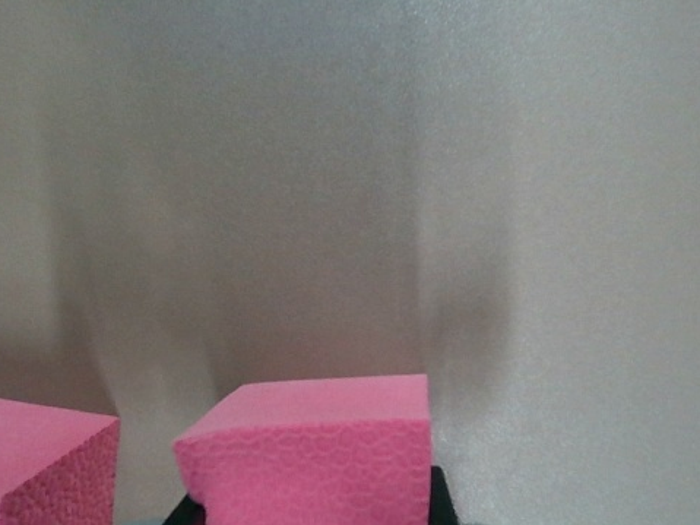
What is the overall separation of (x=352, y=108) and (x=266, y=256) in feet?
0.173

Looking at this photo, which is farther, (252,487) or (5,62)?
(5,62)

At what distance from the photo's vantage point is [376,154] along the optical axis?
17.7 centimetres

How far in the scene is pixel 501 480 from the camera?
17.9 cm

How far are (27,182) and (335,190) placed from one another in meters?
0.099

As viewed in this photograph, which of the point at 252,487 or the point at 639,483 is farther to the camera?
the point at 639,483

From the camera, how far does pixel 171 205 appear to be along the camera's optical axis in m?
0.181

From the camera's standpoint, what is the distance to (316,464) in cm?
11.9

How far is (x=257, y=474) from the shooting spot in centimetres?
12.0

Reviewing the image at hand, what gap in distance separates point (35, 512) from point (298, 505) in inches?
2.97

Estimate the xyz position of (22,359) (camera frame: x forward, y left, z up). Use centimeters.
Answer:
(18.7, 10.9, -3.2)

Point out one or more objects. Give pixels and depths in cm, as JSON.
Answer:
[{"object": "red block", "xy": [313, 483], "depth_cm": 11.9}]

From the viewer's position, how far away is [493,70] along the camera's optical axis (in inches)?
6.83

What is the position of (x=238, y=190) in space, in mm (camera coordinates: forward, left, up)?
(180, 35, 22)

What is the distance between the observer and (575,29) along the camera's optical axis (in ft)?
0.563

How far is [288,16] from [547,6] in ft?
0.255

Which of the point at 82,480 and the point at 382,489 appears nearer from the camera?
the point at 382,489

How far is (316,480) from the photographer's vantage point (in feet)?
0.389
